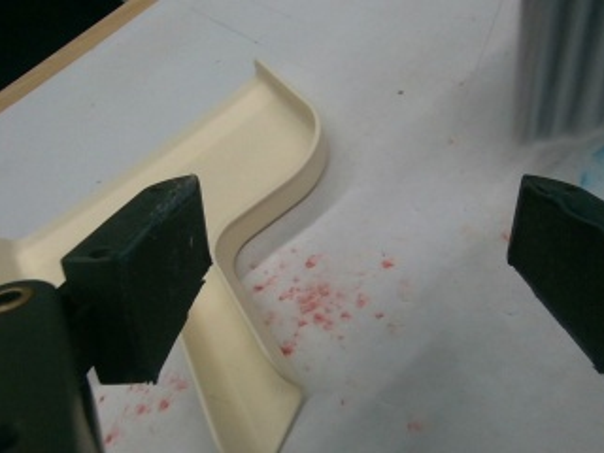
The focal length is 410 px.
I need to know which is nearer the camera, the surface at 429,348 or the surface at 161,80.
The surface at 429,348.

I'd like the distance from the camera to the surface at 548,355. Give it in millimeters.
123 mm.

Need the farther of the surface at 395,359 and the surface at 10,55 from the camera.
The surface at 10,55.

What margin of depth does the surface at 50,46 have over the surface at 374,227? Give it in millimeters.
1347 mm.

